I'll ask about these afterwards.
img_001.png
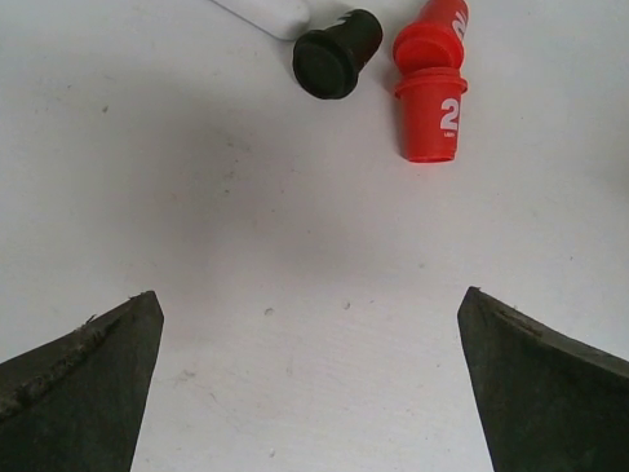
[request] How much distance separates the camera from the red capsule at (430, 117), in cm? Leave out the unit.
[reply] 25.3
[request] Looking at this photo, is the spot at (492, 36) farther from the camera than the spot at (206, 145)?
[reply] yes
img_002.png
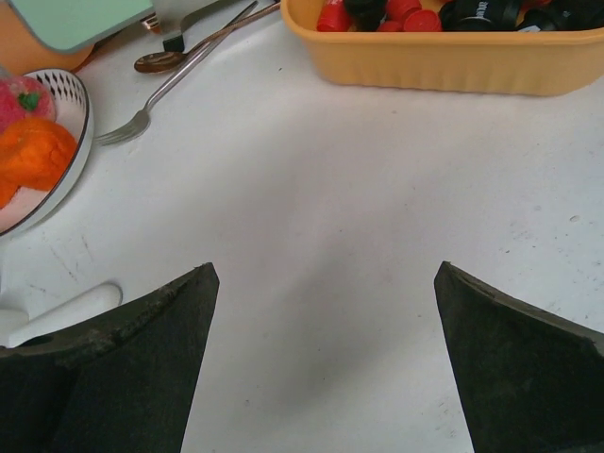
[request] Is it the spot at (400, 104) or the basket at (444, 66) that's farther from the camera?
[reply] spot at (400, 104)
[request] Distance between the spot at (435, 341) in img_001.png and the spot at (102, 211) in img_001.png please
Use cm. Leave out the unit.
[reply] 17.5
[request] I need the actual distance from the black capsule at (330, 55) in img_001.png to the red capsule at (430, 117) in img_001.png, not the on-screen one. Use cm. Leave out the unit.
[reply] 5.8
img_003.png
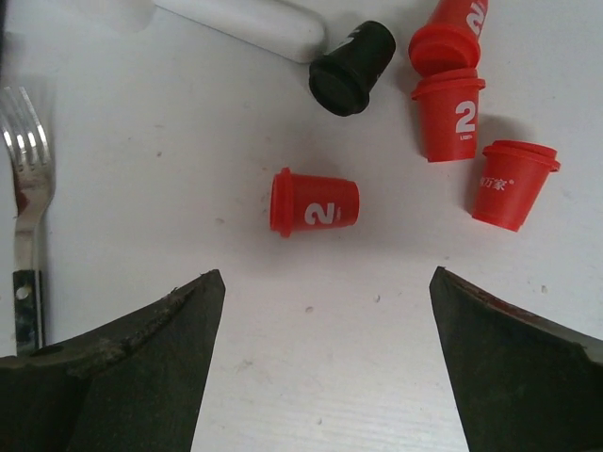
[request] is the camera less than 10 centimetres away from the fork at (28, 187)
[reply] no
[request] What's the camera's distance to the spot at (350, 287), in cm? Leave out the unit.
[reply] 21.0
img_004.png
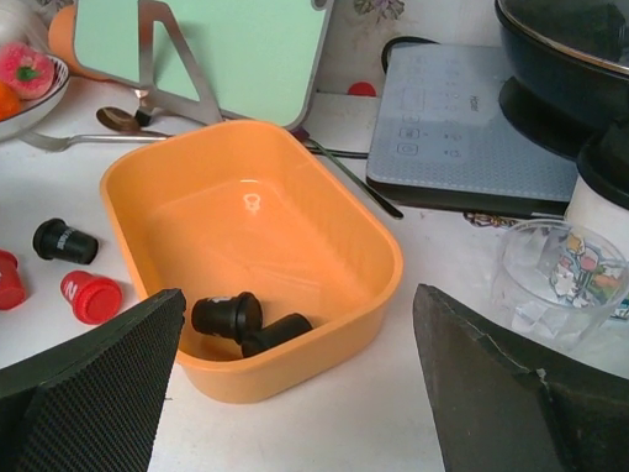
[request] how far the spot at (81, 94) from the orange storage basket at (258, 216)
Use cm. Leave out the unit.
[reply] 34.5
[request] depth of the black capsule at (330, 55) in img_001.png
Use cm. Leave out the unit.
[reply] 23.9
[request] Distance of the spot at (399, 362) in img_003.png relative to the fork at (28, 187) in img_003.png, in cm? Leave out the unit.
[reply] 23.5
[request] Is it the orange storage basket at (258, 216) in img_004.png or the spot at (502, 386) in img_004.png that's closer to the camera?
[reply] spot at (502, 386) in img_004.png
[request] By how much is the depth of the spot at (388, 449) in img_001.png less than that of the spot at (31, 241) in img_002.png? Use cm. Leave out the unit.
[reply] 12.3
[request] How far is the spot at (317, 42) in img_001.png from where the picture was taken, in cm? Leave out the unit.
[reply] 23.9
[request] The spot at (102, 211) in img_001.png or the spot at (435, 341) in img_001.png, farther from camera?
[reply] spot at (435, 341) in img_001.png
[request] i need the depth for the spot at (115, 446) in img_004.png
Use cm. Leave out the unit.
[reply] 9.7
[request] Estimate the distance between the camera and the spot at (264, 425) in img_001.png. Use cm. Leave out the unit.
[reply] 23.0
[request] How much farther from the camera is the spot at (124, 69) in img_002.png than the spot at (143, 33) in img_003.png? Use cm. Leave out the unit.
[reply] 20.2
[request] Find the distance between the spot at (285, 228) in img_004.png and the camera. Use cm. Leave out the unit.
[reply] 42.3
